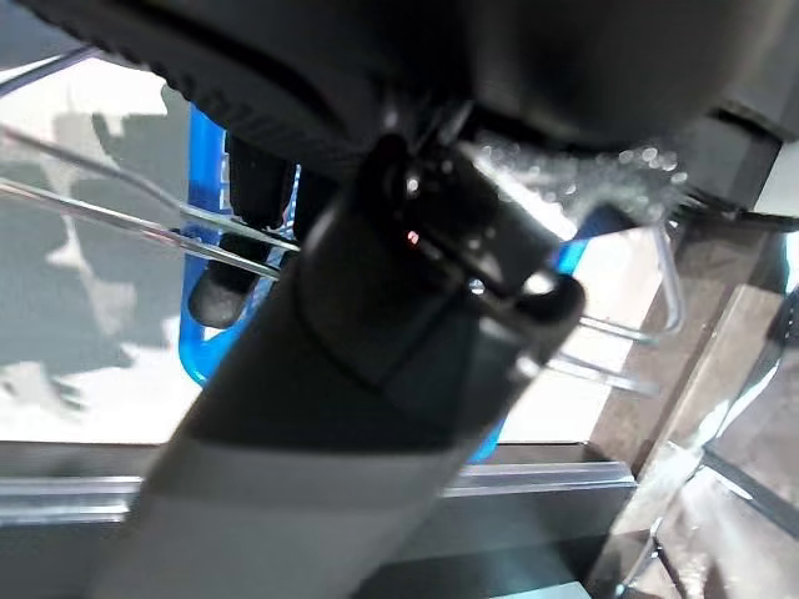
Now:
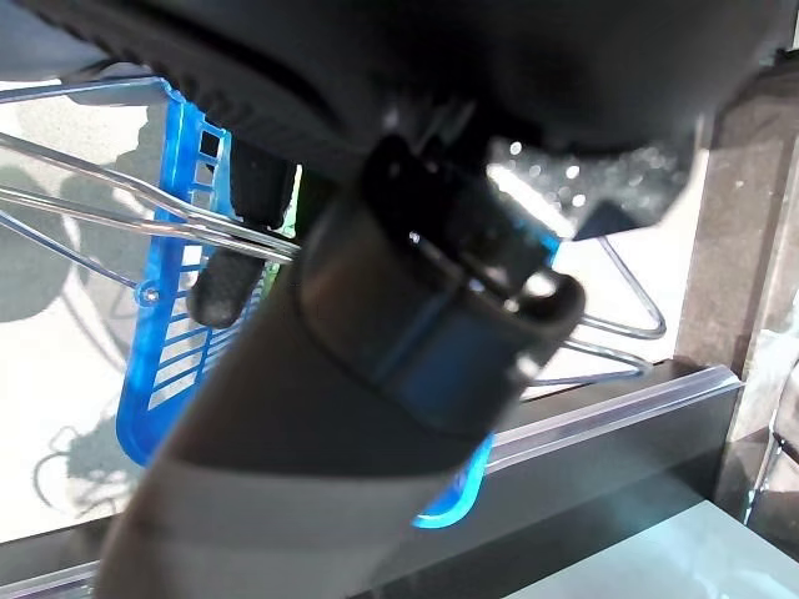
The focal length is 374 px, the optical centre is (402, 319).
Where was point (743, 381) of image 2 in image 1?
[637, 482]
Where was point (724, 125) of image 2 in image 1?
[684, 255]
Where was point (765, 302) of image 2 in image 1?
[673, 419]
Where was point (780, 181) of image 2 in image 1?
[715, 318]
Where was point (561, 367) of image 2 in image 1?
hidden
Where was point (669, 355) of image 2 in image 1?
[585, 439]
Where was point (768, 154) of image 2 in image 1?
[711, 292]
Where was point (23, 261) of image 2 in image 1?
[8, 169]
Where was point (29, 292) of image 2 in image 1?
[3, 200]
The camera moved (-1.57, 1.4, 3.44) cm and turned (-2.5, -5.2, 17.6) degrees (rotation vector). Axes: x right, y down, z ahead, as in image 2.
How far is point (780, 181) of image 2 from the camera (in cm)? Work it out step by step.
In image 1: (715, 318)
Lens distortion: too large to triangulate
Estimated depth ≈ 63.4 cm
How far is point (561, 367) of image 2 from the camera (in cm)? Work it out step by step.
In image 1: hidden, so can't triangulate
Estimated depth ≈ 75.4 cm
